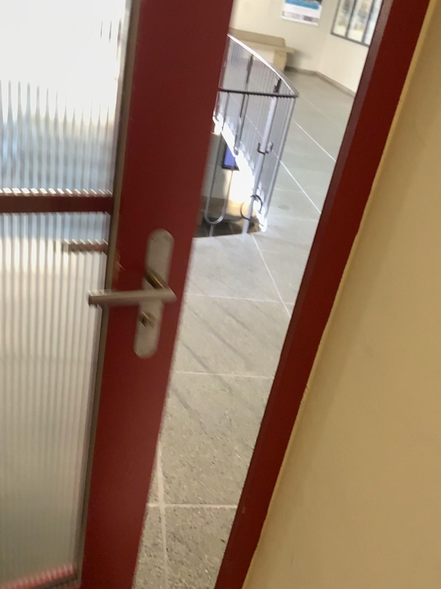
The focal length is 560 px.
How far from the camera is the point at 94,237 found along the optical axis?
3.92ft

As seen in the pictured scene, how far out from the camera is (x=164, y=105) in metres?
0.74

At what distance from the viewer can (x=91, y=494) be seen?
1.07 meters

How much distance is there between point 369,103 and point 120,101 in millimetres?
435

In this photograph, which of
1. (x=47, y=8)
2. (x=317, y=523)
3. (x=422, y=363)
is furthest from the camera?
(x=47, y=8)

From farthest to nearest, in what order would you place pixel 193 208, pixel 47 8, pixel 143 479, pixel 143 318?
1. pixel 143 479
2. pixel 143 318
3. pixel 193 208
4. pixel 47 8

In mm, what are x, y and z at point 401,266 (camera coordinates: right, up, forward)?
(123, 19, 382)

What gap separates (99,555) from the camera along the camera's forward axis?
1.16 meters

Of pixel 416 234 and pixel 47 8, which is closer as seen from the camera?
pixel 416 234

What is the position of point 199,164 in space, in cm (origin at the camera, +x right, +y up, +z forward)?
(-3, 18, 79)

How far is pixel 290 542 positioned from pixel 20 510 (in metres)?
1.30

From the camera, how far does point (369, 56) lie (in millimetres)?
437

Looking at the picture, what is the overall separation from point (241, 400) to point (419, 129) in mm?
1945

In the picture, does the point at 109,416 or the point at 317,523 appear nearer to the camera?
the point at 317,523

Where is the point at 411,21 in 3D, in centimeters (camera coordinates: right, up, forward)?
(13, 19, 39)

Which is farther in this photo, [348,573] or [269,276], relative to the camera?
[269,276]

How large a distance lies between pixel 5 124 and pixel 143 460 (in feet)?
2.12

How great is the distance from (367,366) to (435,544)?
0.14 meters

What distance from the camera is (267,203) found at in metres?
3.85

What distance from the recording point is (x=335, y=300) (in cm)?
49

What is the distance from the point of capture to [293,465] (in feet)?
1.81

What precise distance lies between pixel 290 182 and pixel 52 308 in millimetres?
3715

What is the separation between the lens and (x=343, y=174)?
0.45 meters
